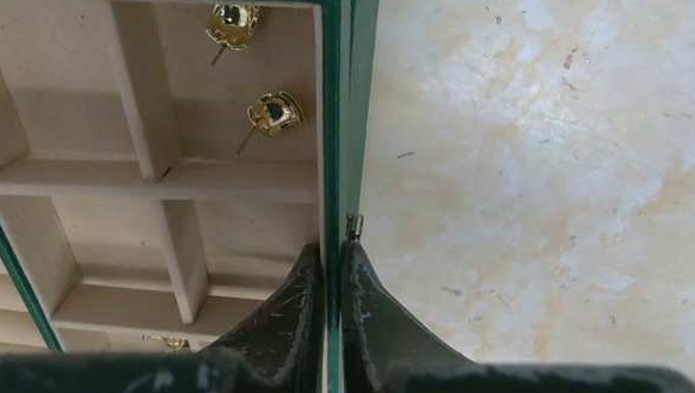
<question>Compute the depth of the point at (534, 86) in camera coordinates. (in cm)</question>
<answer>18.4 centimetres</answer>
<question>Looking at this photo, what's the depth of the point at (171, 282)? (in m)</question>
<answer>0.151 metres</answer>
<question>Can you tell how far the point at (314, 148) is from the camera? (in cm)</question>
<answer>12.8 centimetres</answer>
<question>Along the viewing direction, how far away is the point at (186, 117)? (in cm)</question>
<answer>12.7 centimetres</answer>
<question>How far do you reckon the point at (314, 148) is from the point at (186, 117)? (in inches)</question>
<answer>1.3 inches</answer>
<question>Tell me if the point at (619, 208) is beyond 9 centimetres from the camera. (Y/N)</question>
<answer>Y</answer>
